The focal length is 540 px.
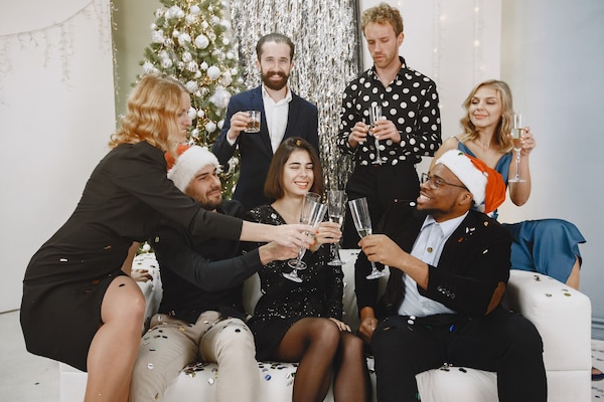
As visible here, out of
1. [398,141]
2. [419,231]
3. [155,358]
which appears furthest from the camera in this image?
[398,141]

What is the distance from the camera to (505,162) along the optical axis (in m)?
2.90

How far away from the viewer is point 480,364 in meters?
2.06

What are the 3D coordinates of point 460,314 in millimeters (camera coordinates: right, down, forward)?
(647, 462, 2189)

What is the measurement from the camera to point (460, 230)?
2232 mm

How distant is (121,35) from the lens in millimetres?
5636

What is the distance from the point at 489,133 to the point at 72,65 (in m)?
3.75

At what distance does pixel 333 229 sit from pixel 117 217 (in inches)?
30.7

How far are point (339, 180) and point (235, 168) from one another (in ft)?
2.89

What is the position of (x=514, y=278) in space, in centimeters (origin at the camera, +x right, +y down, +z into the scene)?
(93, 34, 235)

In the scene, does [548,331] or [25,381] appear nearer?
[548,331]

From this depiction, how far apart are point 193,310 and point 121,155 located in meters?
0.79

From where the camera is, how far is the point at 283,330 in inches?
86.7

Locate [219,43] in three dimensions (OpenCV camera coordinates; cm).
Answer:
(-67, -128, 436)

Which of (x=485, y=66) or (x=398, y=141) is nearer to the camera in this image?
(x=398, y=141)

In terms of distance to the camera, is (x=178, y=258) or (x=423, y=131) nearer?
(x=178, y=258)

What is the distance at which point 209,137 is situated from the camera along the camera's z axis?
4384 millimetres

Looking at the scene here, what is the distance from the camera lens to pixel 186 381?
206cm

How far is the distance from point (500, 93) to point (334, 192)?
1.42m

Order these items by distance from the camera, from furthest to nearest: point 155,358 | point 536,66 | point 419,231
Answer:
point 536,66 > point 419,231 > point 155,358

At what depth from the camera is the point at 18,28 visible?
15.0 feet

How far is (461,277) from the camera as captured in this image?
2045 mm

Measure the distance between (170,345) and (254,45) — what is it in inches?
123
